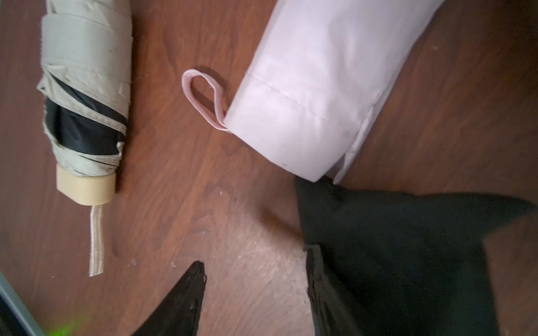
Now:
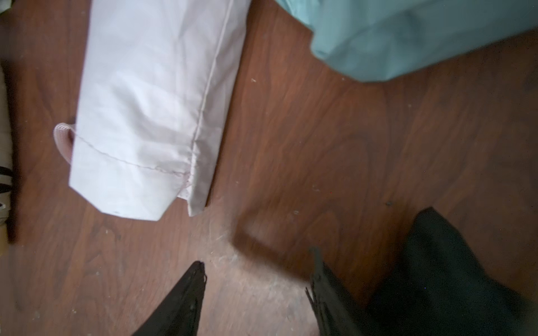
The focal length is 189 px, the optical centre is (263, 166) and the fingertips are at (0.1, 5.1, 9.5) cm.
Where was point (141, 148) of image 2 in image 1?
[333, 101]
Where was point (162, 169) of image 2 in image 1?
[340, 127]
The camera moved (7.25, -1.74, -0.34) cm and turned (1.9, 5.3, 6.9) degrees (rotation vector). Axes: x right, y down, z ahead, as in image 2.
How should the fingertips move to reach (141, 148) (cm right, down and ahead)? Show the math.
Same point in image 1: (333, 101)
Lens distortion: small
With the camera's turn undone = (333, 101) rotated by (-1.9, -5.3, -6.9) degrees = (306, 103)
Parallax in x = 306 - 141 = 165 px
Pixels from centre = 306 - 263 = 43 px
Depth = (focal length · move right - pixels from centre · move ahead) / parallax = (189 · 7.25 - 43 · (-0.34)) / 165 = (1370.25 - (-14.62)) / 165 = 1384.87 / 165 = 8.4 cm
Right of the camera = (x - centre x) · depth / focal length = (141 - 263) · 8.4 / 189 = -5.4 cm
Down from the camera = (y - centre y) · depth / focal length = (148 - 166) · 8.4 / 189 = -0.8 cm
Offset = (right, down, depth) - fingertips = (-5.4, -0.8, 8.4) - (0.1, 5.1, 9.5) = (-5.5, -5.9, -1.1) cm
Would the fingertips close on that exact spot? no
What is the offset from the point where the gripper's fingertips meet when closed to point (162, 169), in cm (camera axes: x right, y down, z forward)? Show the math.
Same point in image 1: (340, 127)
Lens distortion: small
With the camera's turn undone = (340, 127) rotated by (-1.9, -5.3, -6.9) degrees = (315, 127)
Parallax in x = 315 - 162 = 153 px
Pixels from centre = 315 - 263 = 52 px
Depth = (focal length · move right - pixels from centre · move ahead) / parallax = (189 · 7.25 - 52 · (-0.34)) / 153 = (1370.25 - (-17.68)) / 153 = 1387.93 / 153 = 9.1 cm
Right of the camera = (x - centre x) · depth / focal length = (162 - 263) · 9.1 / 189 = -4.9 cm
Down from the camera = (y - centre y) · depth / focal length = (169 - 166) · 9.1 / 189 = 0.1 cm
Offset = (right, down, depth) - fingertips = (-4.9, 0.1, 9.1) - (0.1, 5.1, 9.5) = (-5.0, -5.0, -0.4) cm
Would the fingertips close on that exact spot? no
